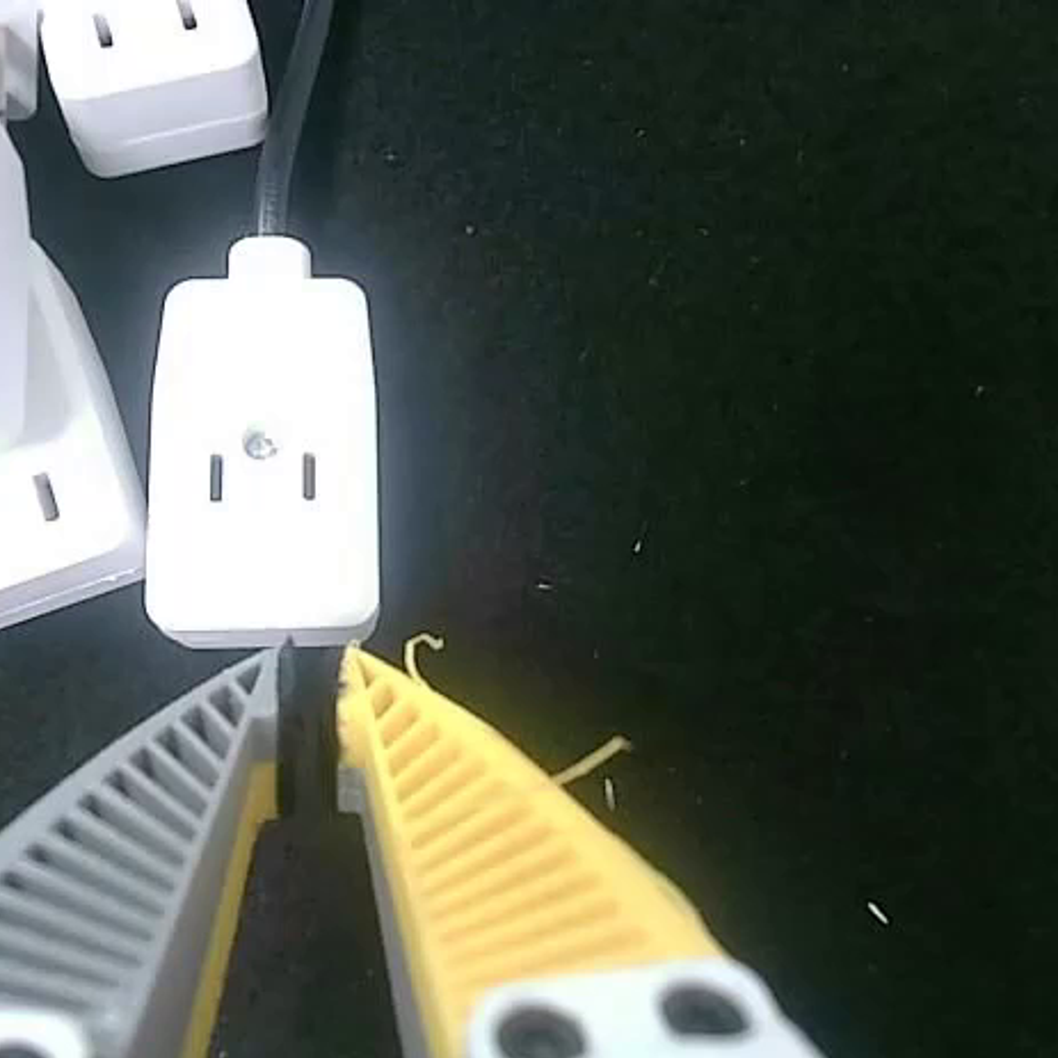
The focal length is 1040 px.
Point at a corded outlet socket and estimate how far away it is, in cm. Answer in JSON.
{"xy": [261, 467], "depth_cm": 13.7}
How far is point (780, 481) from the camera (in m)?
0.16
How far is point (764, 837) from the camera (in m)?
0.15
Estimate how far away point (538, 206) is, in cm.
17.4
